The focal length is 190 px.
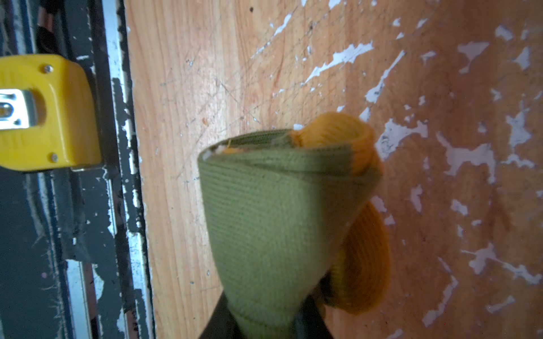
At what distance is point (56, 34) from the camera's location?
117 millimetres

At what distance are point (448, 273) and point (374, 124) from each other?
8.8 cm

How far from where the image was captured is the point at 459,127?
3.89 inches

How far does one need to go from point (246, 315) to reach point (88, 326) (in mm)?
152

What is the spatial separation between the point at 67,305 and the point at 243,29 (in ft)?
0.682

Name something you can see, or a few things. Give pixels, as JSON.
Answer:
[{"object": "olive sock", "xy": [264, 219]}]

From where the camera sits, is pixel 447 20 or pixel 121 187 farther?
pixel 121 187

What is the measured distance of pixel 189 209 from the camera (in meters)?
0.117

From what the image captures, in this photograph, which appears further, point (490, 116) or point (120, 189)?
point (120, 189)

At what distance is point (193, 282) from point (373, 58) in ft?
0.528

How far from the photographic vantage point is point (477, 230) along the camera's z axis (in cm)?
10.2

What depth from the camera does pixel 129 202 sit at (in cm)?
12.4

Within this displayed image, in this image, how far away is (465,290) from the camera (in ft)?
0.344

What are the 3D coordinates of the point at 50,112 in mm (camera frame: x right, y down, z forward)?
(-113, -25, 100)

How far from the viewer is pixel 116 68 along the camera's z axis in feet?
0.386

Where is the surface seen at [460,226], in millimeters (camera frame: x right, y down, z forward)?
(106, 32, 102)

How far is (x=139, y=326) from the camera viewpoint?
0.431 ft
